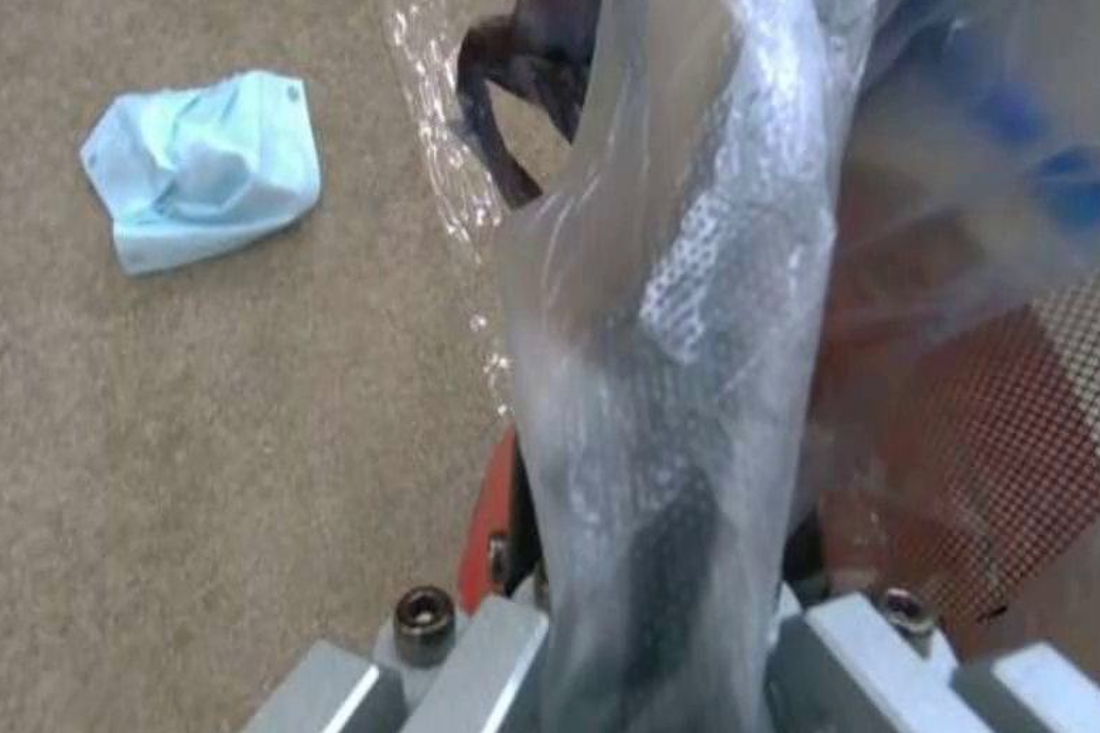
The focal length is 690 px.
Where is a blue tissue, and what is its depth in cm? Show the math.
Position in the image: (207, 169)
Endpoints: (95, 193), (315, 145)
Span in the image = √((315 - 95)² + (193 - 145)²) = 225 px
Actual span ≈ 12.2 cm
Distance from the camera = focal length × actual span / span in the image = 690 × 12.2 / 225 = 37.4 cm
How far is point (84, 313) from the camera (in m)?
0.37
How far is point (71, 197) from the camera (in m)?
0.39
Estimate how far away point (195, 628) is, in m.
0.34
